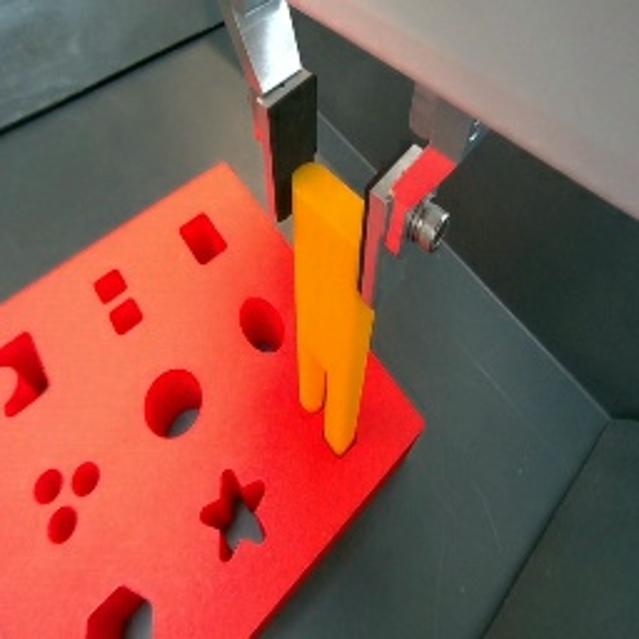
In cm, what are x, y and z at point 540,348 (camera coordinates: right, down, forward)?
(19.5, 1.9, 33.1)

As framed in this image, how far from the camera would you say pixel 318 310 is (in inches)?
6.78

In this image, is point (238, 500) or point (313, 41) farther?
point (313, 41)

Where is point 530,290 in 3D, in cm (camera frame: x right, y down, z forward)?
(18.1, -1.8, 32.2)

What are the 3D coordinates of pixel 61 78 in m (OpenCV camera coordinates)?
(-0.276, -0.198, 0.423)

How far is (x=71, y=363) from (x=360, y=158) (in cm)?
30.6

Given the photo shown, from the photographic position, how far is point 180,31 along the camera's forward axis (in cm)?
48.1

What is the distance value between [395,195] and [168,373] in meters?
0.195

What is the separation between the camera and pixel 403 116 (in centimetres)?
35.6

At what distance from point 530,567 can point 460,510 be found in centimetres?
4.9

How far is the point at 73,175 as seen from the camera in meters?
0.384

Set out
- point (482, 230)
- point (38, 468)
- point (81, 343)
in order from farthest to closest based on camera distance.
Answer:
point (482, 230) > point (81, 343) > point (38, 468)

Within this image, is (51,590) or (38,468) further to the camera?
(38,468)

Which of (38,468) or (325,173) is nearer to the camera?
(325,173)

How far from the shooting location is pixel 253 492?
0.235 meters

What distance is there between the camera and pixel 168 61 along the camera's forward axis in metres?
0.469

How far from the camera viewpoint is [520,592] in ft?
0.804

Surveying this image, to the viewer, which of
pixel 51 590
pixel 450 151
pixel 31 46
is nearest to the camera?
pixel 450 151

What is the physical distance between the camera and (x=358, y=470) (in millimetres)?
233

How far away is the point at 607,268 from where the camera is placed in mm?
270

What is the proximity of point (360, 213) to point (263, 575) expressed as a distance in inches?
6.09

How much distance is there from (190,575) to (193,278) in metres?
0.147
